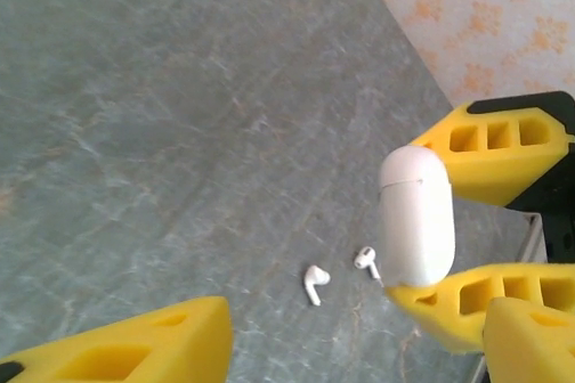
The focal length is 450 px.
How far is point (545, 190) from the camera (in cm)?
18.3
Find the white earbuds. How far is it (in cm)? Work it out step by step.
Pixel: (315, 283)
Edge pixels: (309, 297), (320, 268)
Size in pixels = sqrt((320 - 309)^2 + (297 - 268)^2) = 31 px
Real size ≈ 2.6 cm
Distance = focal length * real size / size in pixels = 450 * 2.6 / 31 = 37.7 cm
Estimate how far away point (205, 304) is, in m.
0.084
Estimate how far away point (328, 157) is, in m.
0.463
